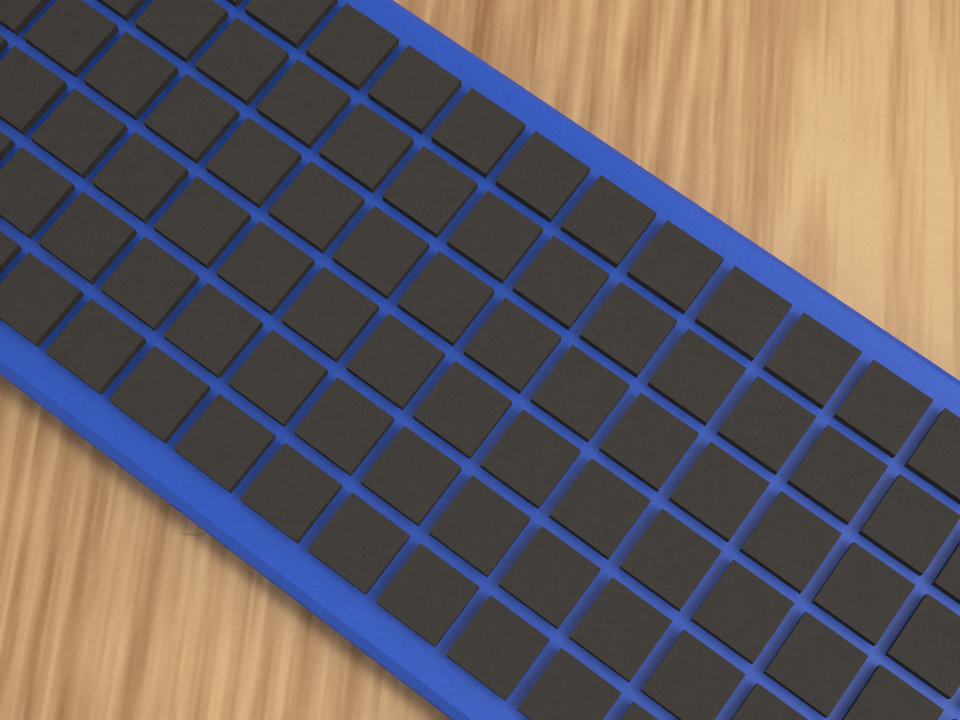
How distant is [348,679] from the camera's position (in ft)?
1.165

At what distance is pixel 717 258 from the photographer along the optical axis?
14.44 inches

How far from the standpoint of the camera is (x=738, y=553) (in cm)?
35.0

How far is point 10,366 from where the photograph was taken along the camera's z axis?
0.362 m

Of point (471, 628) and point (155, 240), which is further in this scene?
point (155, 240)

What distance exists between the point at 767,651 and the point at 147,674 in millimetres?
138

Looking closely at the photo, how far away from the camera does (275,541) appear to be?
35.0 cm

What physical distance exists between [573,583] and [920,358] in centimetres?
9.6

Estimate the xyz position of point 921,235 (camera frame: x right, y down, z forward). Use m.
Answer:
(0.108, -0.030, 0.387)

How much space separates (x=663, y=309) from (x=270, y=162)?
99 mm

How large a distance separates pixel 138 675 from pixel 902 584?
17.0 centimetres

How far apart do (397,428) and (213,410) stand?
41mm

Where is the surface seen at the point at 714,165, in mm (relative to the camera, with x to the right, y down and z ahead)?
(58, -48, 392)

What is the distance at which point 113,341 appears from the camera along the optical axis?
0.361m

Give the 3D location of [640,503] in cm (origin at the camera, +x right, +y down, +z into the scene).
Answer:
(3.5, 3.2, 35.0)

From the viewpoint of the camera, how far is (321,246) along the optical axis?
367 mm

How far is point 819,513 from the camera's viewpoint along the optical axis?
1.156 ft

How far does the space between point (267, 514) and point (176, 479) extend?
23 millimetres

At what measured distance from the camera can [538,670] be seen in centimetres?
34.2

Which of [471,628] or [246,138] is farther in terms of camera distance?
[246,138]
